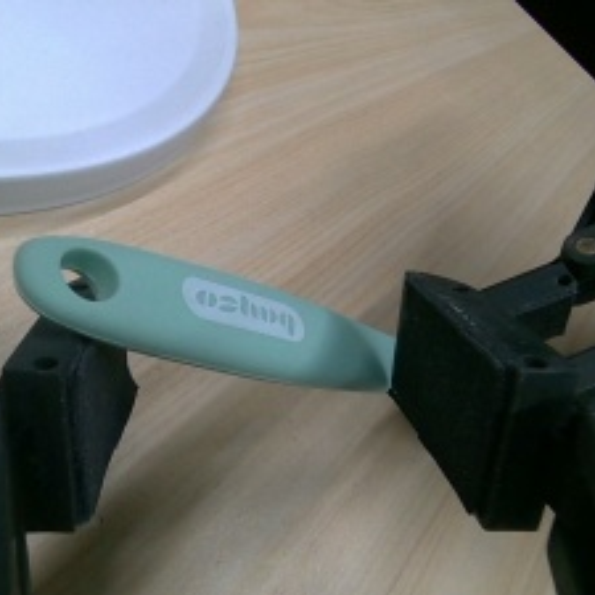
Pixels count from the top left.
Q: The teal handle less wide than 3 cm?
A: yes
